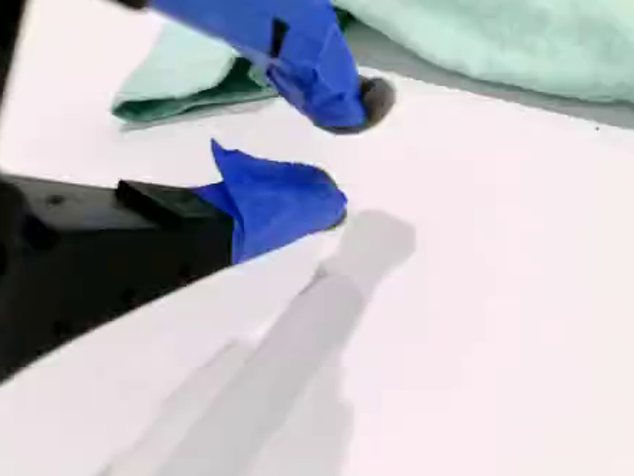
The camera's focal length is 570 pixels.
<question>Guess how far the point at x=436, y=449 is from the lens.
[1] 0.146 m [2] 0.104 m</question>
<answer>[2]</answer>
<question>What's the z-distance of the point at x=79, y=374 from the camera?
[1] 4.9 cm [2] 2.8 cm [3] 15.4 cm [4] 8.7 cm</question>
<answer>[3]</answer>
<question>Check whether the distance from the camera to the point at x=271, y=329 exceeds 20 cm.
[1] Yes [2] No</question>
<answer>[2]</answer>
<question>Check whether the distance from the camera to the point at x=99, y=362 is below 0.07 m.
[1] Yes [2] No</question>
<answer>[2]</answer>
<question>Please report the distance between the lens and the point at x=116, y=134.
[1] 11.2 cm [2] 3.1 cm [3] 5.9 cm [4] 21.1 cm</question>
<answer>[4]</answer>
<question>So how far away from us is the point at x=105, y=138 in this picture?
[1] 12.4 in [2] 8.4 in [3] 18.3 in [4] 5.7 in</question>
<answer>[2]</answer>
